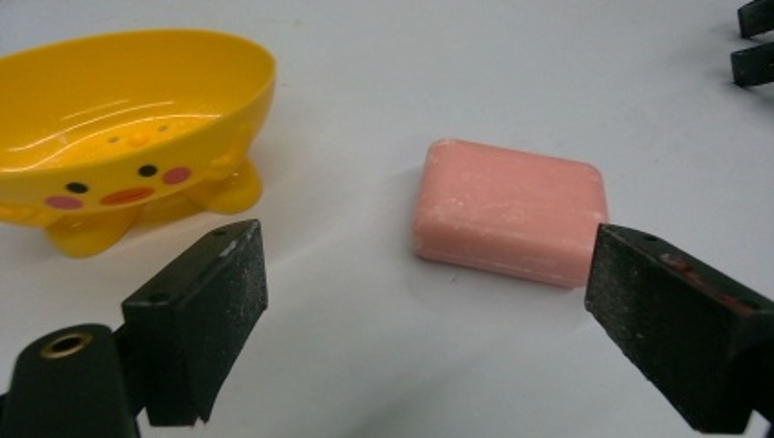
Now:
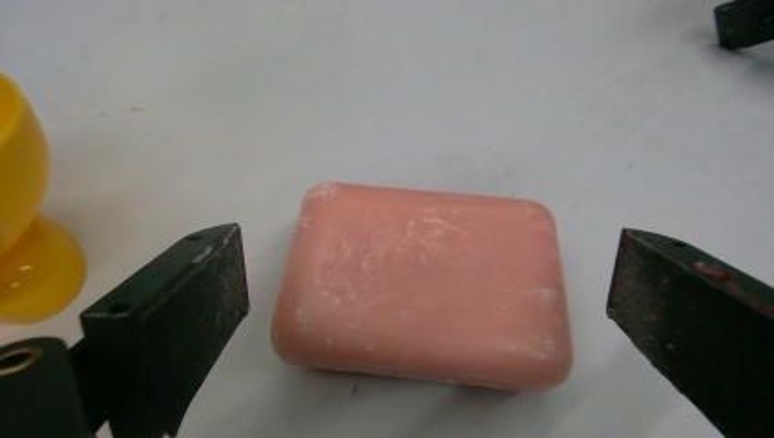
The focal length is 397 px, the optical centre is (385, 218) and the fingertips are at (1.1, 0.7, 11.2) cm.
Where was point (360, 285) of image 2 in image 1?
[476, 197]
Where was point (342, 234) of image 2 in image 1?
[461, 168]
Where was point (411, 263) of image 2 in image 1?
[509, 188]
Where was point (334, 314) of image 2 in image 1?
[460, 211]
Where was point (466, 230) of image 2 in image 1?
[544, 175]
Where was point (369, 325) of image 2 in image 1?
[482, 220]
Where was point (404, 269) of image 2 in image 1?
[504, 191]
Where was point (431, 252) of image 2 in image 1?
[522, 184]
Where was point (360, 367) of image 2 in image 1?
[469, 251]
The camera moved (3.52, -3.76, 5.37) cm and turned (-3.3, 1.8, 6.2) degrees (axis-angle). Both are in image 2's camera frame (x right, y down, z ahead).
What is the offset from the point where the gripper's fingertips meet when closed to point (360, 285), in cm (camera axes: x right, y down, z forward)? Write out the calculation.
In image 1: (476, 197)
Lens distortion: small
With the camera's turn undone = (476, 197) rotated by (3.3, -1.8, -6.2) degrees = (459, 165)
Parallax in y = 165 − 285 = -120 px
Pixels from centre = 165 − 218 = -53 px
Depth = (focal length × move down − pixels from centre × move ahead) ÷ parallax = (397 × (-3.76) − (-53) × 5.37) ÷ (-120) = (-1492.72 − (-284.61)) ÷ (-120) = -1208.11 ÷ (-120) = 10.1 cm
Right of the camera = (x − centre x) × depth ÷ focal length = (360 − 385) × 10.1 ÷ 397 = -0.6 cm
Down from the camera = (y − centre y) × depth ÷ focal length = (285 − 218) × 10.1 ÷ 397 = 1.7 cm
Offset = (right, down, depth) − fingertips = (-0.6, 1.7, 10.1) − (1.1, 0.7, 11.2) = (-1.7, 1.0, -1.1) cm
Between the fingers? yes
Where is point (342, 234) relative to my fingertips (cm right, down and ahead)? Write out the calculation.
In image 1: (461, 168)
Lens distortion: small
With the camera's turn undone = (461, 168) rotated by (3.3, -1.8, -6.2) degrees = (442, 138)
Parallax in x = 442 − 342 = 100 px
Pixels from centre = 442 − 385 = 57 px
Depth = (focal length × move right − pixels from centre × move ahead) ÷ parallax = (397 × 3.52 − 57 × 5.37) ÷ 100 = (1397.44 − 306.09) ÷ 100 = 1091.35 ÷ 100 = 10.9 cm
Right of the camera = (x − centre x) × depth ÷ focal length = (342 − 385) × 10.9 ÷ 397 = -1.2 cm
Down from the camera = (y − centre y) × depth ÷ focal length = (234 − 218) × 10.9 ÷ 397 = 0.4 cm
Offset = (right, down, depth) − fingertips = (-1.2, 0.4, 10.9) − (1.1, 0.7, 11.2) = (-2.3, -0.3, -0.3) cm
Between the fingers? maybe
